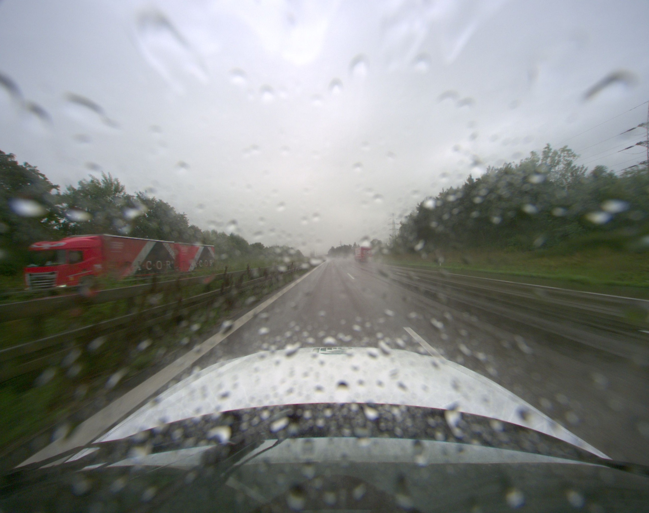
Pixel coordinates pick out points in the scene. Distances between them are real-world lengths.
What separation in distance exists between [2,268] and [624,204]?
1882 inches

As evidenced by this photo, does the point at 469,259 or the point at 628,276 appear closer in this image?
the point at 628,276

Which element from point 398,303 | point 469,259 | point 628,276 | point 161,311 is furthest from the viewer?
point 469,259

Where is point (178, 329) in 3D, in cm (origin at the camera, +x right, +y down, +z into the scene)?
(-313, 152, 505)

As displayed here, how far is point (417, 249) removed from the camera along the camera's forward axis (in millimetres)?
53121

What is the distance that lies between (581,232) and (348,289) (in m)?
20.3

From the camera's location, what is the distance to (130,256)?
19518 mm

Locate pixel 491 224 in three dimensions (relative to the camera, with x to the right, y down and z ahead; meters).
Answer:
(21.02, -3.93, 31.46)

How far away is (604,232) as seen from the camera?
1816 cm

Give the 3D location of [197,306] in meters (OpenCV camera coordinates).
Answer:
(-3.09, 1.18, 5.69)

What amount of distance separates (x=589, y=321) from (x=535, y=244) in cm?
2198

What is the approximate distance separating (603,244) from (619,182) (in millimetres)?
4313

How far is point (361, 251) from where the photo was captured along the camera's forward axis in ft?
185

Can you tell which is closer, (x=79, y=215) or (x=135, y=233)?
(x=79, y=215)

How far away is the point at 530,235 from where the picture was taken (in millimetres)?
24705

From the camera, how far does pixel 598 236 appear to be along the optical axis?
17869 millimetres

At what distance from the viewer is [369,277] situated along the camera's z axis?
184ft

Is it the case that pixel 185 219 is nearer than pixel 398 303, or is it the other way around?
pixel 398 303

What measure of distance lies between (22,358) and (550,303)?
11.1 meters

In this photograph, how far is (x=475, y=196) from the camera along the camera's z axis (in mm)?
32563

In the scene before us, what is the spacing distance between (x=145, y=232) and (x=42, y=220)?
14400 mm

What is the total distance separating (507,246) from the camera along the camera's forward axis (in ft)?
88.5

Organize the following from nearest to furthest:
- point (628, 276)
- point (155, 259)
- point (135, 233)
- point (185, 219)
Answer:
point (628, 276) → point (155, 259) → point (135, 233) → point (185, 219)
